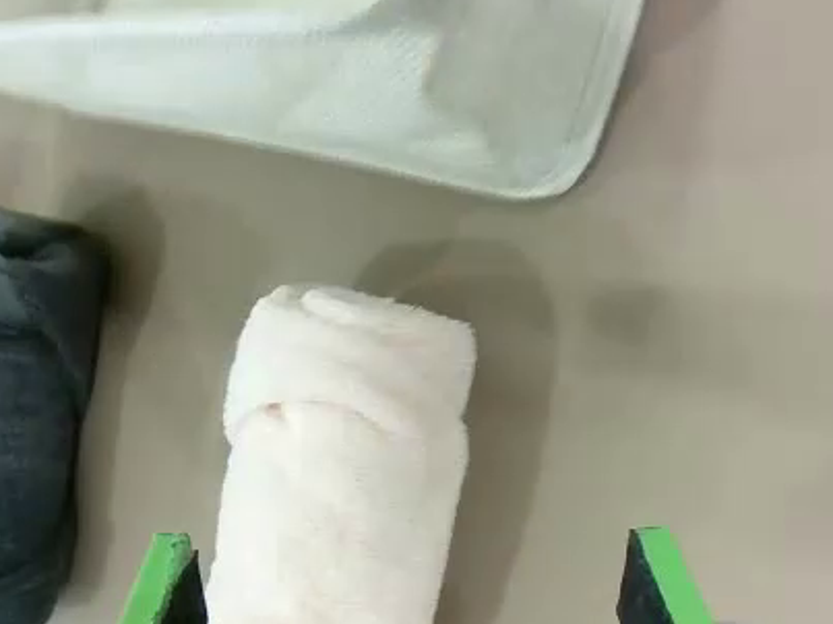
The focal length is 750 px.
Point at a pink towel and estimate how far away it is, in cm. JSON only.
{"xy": [340, 515], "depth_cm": 20.7}
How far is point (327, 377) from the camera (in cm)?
21.0
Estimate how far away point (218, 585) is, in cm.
23.1
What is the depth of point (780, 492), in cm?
21.9
